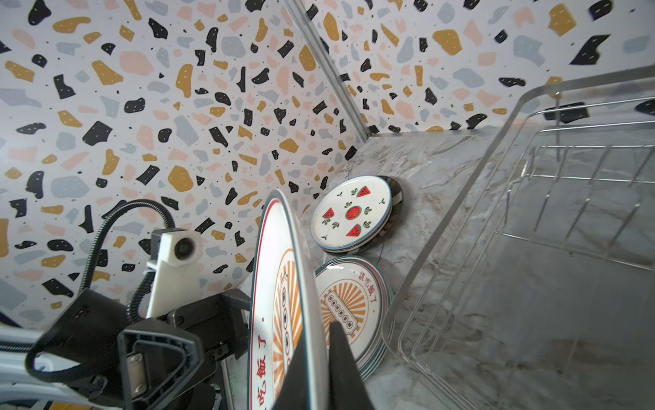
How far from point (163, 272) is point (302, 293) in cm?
20.2

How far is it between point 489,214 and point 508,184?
0.066m

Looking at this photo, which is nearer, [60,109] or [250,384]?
[250,384]

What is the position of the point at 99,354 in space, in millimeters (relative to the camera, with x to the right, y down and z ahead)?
(-201, 127, 207)

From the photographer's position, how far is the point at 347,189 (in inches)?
23.53

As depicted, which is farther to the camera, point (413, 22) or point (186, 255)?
point (413, 22)

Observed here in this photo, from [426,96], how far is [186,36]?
0.620 meters

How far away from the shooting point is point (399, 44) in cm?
53.6

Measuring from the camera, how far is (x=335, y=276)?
1.428 ft

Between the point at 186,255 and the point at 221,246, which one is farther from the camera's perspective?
the point at 221,246

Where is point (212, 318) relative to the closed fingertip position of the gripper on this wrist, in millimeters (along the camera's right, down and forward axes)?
(-111, 56, 134)

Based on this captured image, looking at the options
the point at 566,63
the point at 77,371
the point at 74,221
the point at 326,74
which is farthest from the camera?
the point at 326,74

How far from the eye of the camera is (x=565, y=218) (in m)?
0.305

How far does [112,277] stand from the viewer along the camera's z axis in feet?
1.945

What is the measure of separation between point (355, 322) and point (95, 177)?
2.160 ft

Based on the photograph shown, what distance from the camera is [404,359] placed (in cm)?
29.9

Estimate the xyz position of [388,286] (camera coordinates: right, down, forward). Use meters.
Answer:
(0.102, 0.119, 0.355)

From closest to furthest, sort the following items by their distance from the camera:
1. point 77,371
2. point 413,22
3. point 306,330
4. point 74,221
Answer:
point 306,330 < point 77,371 < point 413,22 < point 74,221

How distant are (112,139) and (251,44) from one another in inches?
16.40

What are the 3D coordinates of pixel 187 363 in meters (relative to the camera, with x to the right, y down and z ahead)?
(-0.101, 0.111, 0.171)

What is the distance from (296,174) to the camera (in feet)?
2.548

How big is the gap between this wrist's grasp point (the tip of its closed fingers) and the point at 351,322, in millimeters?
288

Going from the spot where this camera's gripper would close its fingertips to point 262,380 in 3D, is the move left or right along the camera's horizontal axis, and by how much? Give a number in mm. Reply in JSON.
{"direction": "left", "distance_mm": 48}

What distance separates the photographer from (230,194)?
2.265 ft

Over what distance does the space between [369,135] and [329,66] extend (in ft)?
0.847

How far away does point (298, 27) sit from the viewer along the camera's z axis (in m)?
0.683

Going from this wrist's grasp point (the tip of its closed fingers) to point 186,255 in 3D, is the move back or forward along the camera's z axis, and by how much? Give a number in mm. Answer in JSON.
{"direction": "forward", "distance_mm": 137}
